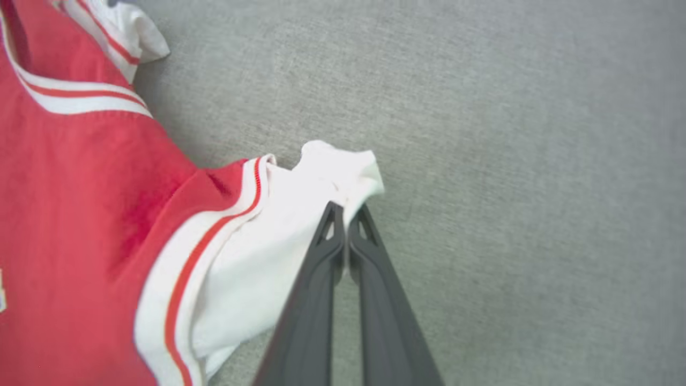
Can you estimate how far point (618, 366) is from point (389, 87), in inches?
About 8.4 in
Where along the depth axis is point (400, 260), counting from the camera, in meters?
About 0.141 m
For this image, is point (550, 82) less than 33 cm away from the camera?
Yes
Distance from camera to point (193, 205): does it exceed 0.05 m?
Yes
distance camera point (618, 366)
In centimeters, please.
About 14.0 cm
